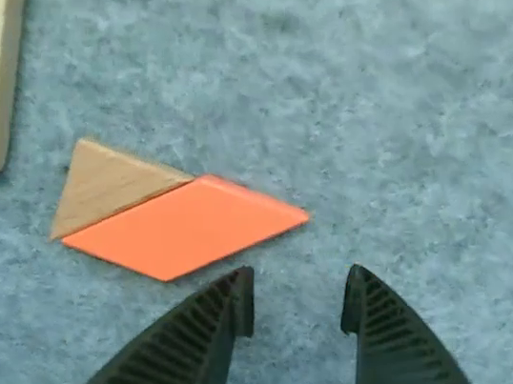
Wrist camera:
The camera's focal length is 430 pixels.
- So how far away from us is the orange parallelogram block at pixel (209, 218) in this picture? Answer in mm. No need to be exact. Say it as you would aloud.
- one hundred twenty-eight millimetres
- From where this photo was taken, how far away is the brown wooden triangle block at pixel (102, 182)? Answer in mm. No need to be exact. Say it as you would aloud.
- one hundred twenty-five millimetres
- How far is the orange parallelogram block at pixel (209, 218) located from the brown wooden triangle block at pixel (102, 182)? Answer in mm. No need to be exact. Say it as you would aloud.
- thirty-two millimetres
